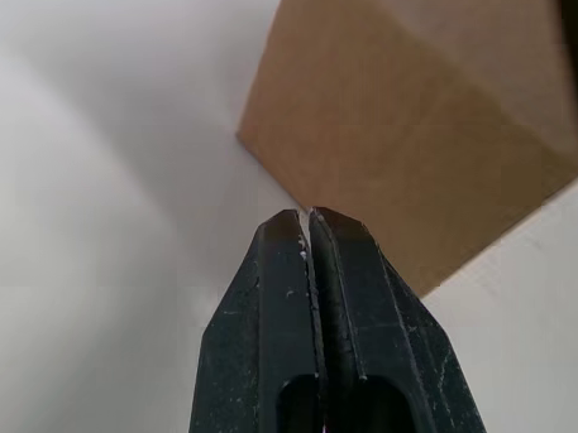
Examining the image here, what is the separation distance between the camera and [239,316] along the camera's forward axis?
0.07 metres

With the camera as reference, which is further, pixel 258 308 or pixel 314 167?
pixel 314 167

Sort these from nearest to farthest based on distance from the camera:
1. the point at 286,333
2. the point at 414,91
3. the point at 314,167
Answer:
the point at 286,333 < the point at 414,91 < the point at 314,167

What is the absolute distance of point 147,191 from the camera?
0.13 m

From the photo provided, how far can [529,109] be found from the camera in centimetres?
7.8

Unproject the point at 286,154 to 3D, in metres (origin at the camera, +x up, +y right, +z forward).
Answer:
(0.017, -0.001, 0.132)

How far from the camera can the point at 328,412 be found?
0.06 meters

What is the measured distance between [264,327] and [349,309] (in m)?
0.01

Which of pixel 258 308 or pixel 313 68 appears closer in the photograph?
pixel 258 308

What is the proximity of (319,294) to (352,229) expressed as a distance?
13mm

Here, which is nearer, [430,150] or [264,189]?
[430,150]

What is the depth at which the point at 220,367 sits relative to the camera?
62 millimetres

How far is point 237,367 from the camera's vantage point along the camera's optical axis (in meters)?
0.06

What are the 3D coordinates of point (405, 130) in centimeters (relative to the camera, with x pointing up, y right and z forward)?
(1.7, 2.2, 9.6)

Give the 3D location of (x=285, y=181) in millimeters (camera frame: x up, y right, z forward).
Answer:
(10, -1, 140)

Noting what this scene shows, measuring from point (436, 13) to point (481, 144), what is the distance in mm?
23

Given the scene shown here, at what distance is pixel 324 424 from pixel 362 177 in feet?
0.20

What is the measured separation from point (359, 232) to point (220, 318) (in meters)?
0.03

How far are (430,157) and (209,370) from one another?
58mm

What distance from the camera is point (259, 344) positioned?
2.45 inches

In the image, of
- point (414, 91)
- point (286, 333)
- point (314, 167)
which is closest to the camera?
point (286, 333)

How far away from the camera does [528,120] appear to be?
7.8 centimetres

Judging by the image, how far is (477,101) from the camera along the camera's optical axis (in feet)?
0.27
